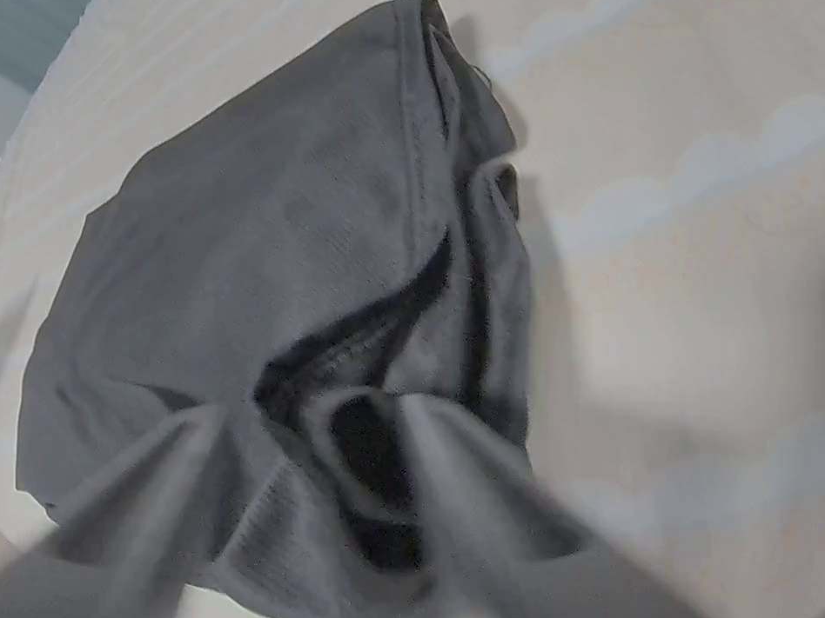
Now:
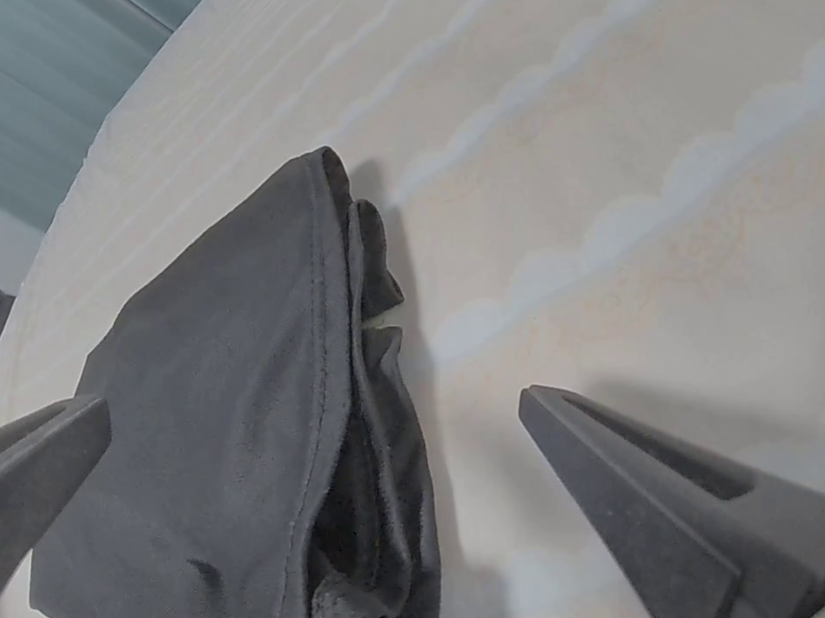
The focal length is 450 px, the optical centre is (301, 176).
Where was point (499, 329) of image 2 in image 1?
[665, 213]
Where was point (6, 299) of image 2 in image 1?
out of view
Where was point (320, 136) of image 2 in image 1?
out of view
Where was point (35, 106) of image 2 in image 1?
out of view
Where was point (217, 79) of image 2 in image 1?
out of view
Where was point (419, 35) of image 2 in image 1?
out of view
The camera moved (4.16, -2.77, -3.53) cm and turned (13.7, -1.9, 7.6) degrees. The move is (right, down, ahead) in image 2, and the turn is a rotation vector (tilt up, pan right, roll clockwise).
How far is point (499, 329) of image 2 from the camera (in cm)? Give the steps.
Match in image 1: (665, 213)
Lens distortion: too large to triangulate
Depth by eye: about 12.9 cm
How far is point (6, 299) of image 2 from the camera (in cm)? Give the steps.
Match in image 1: out of view, so can't triangulate
Depth by eye: about 218.7 cm
